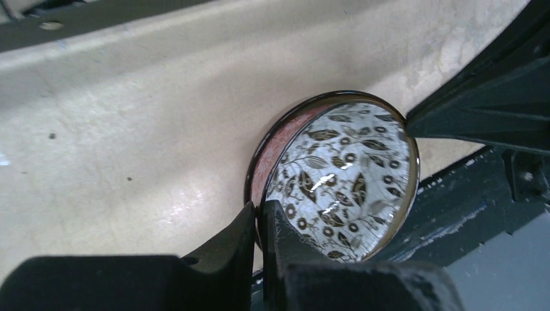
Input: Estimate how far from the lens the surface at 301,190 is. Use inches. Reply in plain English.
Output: The depth of the surface at 301,190 is 8.2 inches.
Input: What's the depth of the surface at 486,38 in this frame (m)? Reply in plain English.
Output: From where the picture was taken, the surface at 486,38 is about 0.270 meters away.
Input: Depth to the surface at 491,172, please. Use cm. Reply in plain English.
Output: Measured from the camera, the surface at 491,172 is 31.3 centimeters away.
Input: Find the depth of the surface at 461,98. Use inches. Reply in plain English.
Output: The surface at 461,98 appears at a camera distance of 6.1 inches.
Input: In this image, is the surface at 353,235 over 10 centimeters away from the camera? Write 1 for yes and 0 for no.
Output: 1
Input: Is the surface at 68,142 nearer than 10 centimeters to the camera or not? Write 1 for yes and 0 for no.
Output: 0
